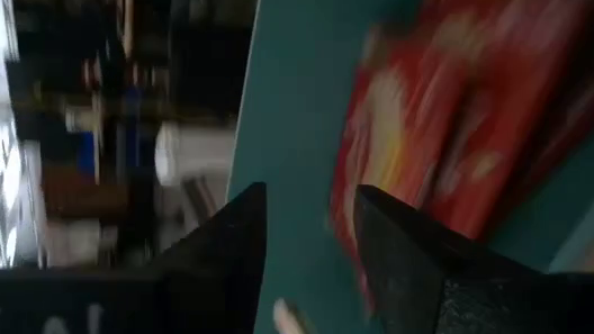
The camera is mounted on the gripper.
[request] Should the hand be moved left or right to match up with the red bag at <448, 101>?
[reply] right
[request] Homework: in the wrist camera image, how far above or below the gripper axis is the red bag at <448, 101>, in centimeters? Round it. Count down as positive.
[reply] -1
[request] what's the forward distance to the red bag at <448, 101> from the fingertips along the tool axis
Report lengths in centimeters. Round it.
[reply] 9
